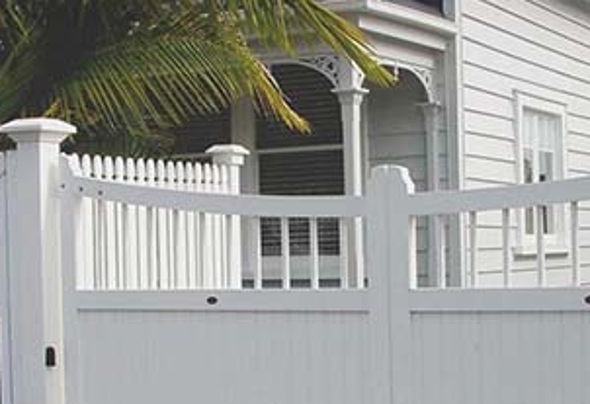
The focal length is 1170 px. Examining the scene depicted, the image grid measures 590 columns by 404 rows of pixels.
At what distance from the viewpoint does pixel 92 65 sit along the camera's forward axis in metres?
7.10

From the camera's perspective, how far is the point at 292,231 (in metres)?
10.7

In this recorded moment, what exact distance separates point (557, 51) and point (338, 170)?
3.36 meters

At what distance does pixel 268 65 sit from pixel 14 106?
2.99 m

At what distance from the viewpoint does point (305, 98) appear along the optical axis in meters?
10.6

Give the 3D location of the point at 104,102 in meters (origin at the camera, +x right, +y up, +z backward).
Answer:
(-1.12, 0.59, -6.97)

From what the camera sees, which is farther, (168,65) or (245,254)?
(245,254)

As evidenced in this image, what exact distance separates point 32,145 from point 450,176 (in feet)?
15.5

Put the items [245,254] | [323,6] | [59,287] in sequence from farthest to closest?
[245,254] > [323,6] > [59,287]

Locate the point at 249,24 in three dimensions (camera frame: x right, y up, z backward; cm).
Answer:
(-28, 109, -720)

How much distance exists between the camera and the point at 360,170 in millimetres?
9280

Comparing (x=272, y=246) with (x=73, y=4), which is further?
(x=272, y=246)

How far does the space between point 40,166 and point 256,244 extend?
1.30 m

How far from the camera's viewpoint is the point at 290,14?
7.38 metres

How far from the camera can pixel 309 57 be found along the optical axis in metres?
9.03

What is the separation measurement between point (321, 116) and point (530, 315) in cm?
586

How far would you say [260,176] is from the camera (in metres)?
10.6

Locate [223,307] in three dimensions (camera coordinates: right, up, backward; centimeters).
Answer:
(-34, -50, -561)

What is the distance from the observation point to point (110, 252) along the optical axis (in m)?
6.20

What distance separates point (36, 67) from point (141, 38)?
2.15 feet

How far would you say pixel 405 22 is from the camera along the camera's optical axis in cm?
922

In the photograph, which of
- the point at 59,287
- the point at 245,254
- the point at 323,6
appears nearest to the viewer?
the point at 59,287
